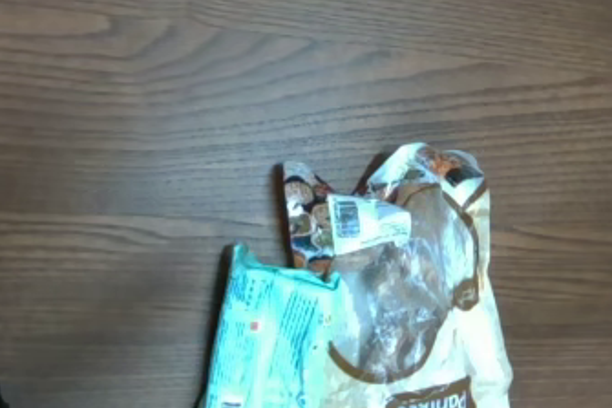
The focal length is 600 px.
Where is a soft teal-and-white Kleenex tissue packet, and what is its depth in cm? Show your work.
Pixel: (265, 381)
Endpoints: (213, 345), (322, 369)
Size in pixels = sqrt((322 - 213)^2 + (369 - 345)^2) = 112 px
True size: about 7.0 cm
Distance = focal length * true size / size in pixels = 600 * 7.0 / 112 = 37.5 cm
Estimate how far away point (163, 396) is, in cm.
37.0
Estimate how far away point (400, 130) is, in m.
0.415
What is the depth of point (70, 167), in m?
0.357
